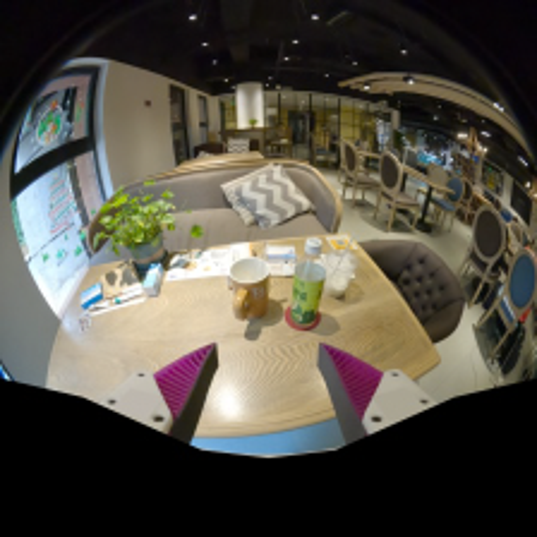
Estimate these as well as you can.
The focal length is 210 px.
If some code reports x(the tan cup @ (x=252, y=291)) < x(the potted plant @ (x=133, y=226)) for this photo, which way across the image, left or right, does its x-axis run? Left.
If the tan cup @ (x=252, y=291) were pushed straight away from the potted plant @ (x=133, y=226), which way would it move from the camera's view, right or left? Right.
